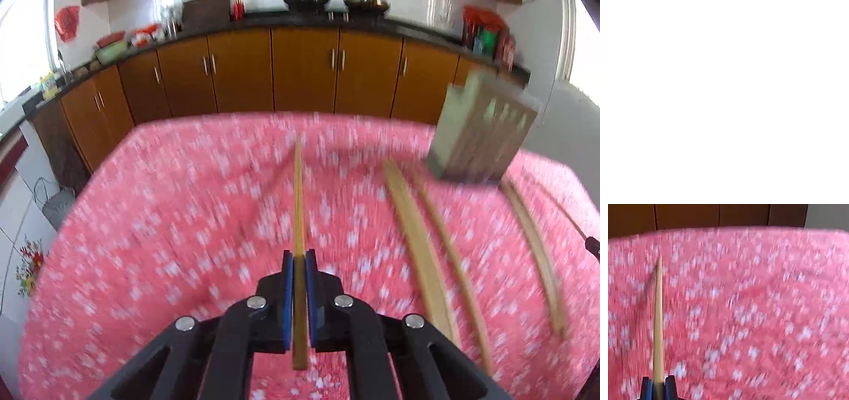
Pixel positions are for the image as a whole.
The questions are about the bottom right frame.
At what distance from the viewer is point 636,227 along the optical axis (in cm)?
131.0

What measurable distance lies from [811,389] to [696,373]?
9.8 centimetres

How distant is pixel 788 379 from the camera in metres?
0.181

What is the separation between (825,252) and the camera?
0.401 metres

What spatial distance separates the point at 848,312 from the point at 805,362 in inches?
4.57

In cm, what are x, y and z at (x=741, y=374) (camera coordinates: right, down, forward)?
(1.2, 5.6, 17.9)

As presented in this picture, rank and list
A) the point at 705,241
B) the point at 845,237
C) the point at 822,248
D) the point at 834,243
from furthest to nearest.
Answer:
the point at 845,237 > the point at 834,243 > the point at 822,248 > the point at 705,241

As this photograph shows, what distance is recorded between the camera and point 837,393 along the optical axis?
17.6cm

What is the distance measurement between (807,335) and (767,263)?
0.452ft

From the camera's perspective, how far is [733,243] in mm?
368

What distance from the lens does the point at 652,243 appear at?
0.338 meters

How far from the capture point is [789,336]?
8.66 inches

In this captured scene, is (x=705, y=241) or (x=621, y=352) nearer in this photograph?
(x=621, y=352)

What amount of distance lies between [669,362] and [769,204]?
1616mm

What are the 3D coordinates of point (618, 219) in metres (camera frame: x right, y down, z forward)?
(-0.628, -0.513, 1.230)

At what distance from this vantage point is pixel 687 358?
184mm

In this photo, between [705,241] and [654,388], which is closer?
[654,388]
